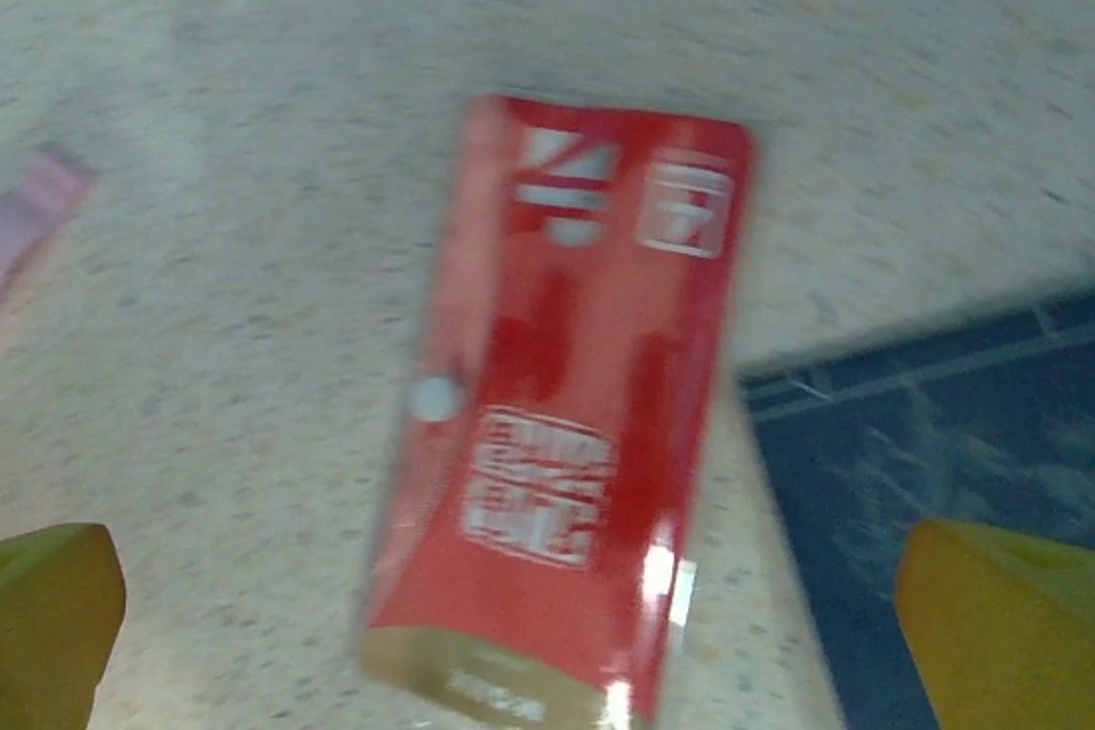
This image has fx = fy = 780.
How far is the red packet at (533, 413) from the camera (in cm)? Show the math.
Actual span ≈ 7.5 cm
Edges: (415, 390), (701, 446)
Span in pixels = √((701 − 415)² + (446 − 390)²) = 291 px
Depth = focal length × actual span / span in pixels = 780 × 7.5 / 291 = 20.1 cm
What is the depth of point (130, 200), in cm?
26.2
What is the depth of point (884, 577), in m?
0.171
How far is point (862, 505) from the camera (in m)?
0.175
